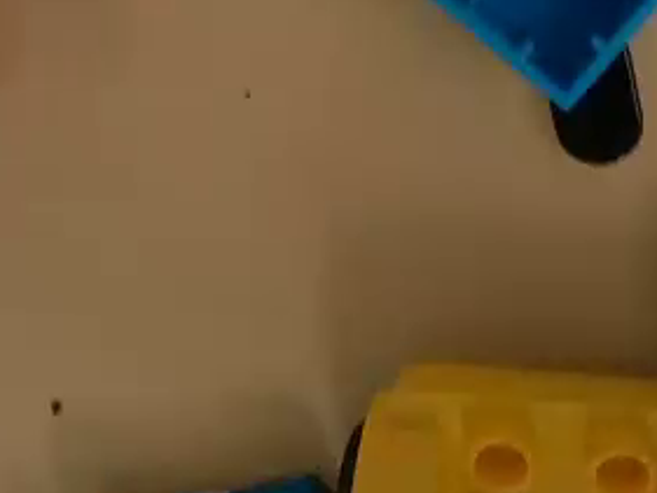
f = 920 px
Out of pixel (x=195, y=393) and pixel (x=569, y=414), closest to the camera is pixel (x=569, y=414).
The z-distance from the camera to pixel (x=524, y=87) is 12.7 cm.
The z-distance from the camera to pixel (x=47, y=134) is 14.9 cm.
